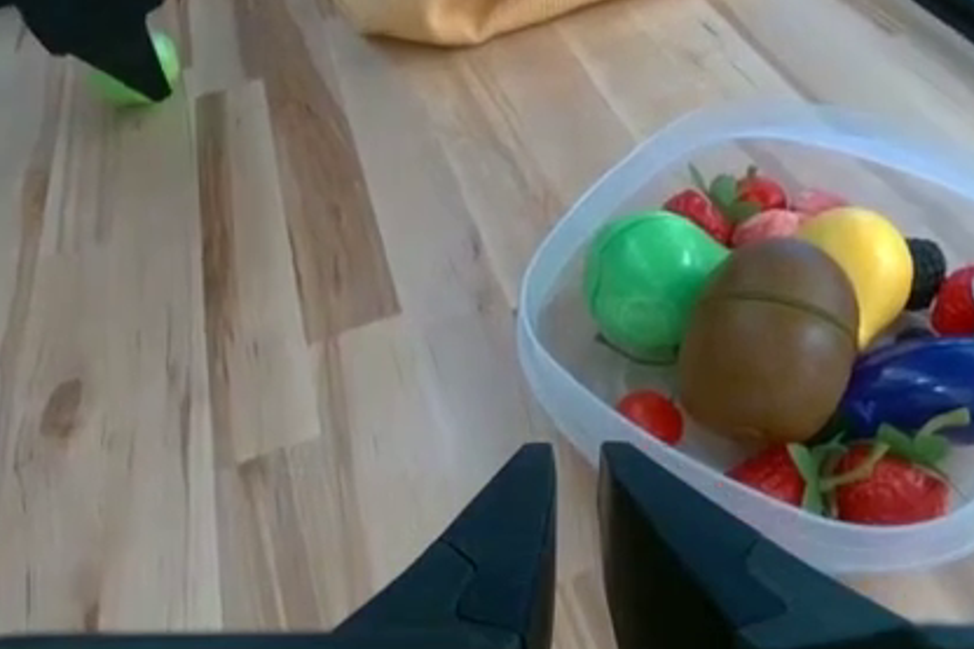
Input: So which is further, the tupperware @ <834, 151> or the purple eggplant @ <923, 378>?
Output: tupperware
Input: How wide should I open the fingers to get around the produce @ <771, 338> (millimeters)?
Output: 47
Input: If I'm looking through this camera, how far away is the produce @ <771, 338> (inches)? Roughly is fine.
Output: 9
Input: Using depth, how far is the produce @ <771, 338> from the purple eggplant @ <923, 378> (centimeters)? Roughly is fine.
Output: 6
